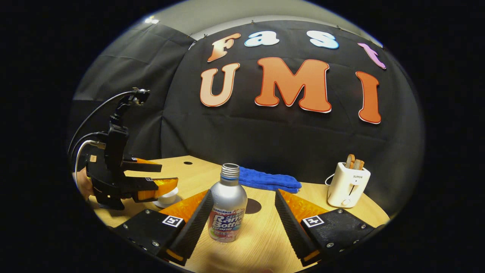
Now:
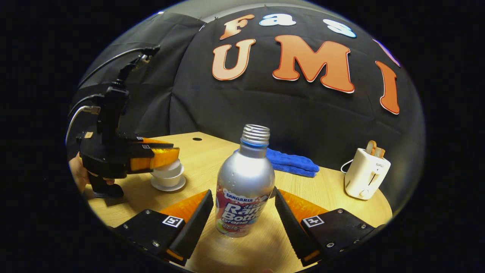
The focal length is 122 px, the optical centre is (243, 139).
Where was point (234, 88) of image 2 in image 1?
[220, 115]
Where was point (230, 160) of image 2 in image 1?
[214, 187]
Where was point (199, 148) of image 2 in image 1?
[190, 172]
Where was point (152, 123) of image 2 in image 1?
[144, 144]
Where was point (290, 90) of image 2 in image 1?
[271, 115]
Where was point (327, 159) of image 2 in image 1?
[311, 174]
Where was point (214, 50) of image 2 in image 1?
[202, 74]
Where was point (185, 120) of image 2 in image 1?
[176, 144]
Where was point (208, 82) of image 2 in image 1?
[196, 107]
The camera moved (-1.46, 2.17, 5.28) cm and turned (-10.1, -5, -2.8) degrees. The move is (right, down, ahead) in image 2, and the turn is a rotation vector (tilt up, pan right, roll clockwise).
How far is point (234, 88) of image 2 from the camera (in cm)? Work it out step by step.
Same point in image 1: (220, 115)
Lens distortion: too large to triangulate
Depth ~ 55.9 cm
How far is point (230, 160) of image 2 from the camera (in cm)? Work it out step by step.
Same point in image 1: (214, 187)
Lens distortion: too large to triangulate
Depth ~ 10.8 cm
